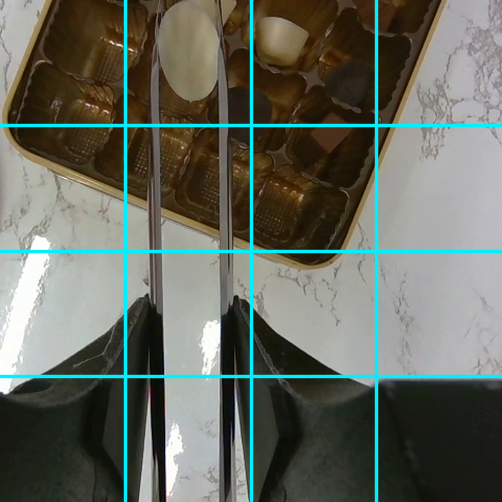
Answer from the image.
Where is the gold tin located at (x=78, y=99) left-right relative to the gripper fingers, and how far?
Left by 2.6 in.
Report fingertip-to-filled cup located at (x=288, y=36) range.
Around 6.3 in.
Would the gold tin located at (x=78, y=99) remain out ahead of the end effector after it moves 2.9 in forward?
Yes.
